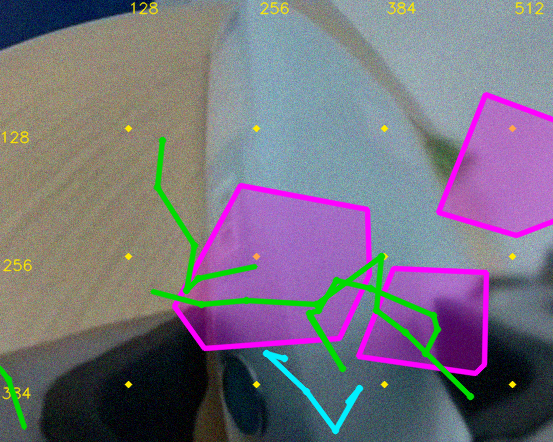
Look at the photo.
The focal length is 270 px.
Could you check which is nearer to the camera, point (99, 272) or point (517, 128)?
Going with point (99, 272).

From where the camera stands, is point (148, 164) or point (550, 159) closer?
Going with point (148, 164).

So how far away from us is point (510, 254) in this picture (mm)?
About 1160 millimeters.

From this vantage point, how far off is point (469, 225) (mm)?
Depth: 641 millimeters.

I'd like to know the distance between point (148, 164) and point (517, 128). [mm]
roughly 1162 millimeters

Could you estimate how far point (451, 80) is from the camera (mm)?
Roughly 714 millimeters.

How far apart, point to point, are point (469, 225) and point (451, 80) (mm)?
Somewhere around 502 millimeters.

